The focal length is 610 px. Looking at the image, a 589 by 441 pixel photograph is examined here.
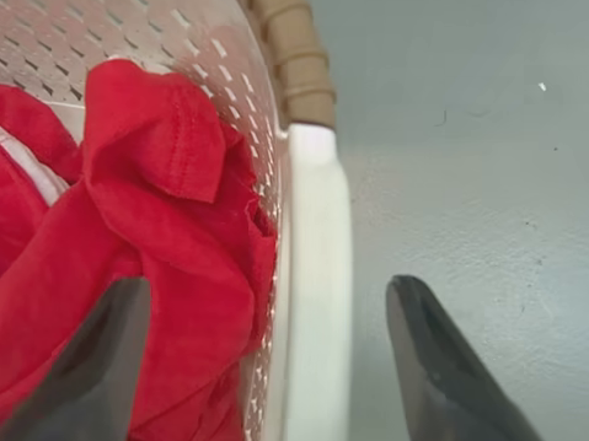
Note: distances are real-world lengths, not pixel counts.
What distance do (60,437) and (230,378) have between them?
143 mm

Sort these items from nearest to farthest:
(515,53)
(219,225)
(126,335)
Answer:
(126,335) → (219,225) → (515,53)

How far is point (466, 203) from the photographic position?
0.856 feet

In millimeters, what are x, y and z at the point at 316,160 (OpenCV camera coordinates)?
(4, -10, 103)

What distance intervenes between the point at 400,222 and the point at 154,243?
110 mm

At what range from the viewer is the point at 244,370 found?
0.706 ft

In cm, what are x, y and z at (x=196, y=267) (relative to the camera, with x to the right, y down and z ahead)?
(-3.3, 1.6, 20.0)

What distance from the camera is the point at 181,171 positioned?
19.2cm

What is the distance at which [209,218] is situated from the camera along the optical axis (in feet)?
0.677

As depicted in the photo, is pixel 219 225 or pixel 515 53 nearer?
pixel 219 225

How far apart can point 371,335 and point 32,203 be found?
14.0cm

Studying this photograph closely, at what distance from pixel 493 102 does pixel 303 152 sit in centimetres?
18.7

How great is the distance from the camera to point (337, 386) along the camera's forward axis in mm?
91

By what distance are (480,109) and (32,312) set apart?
0.195 metres

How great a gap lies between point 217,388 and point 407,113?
0.462 ft

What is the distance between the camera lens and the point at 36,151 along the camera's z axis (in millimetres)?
217

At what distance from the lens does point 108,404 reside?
8.6 cm

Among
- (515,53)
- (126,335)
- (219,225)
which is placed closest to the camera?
(126,335)

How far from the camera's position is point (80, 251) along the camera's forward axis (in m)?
0.199

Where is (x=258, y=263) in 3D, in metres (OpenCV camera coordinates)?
(-0.012, 0.014, 0.197)

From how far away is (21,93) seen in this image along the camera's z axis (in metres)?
0.225

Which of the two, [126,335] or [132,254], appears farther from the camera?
[132,254]
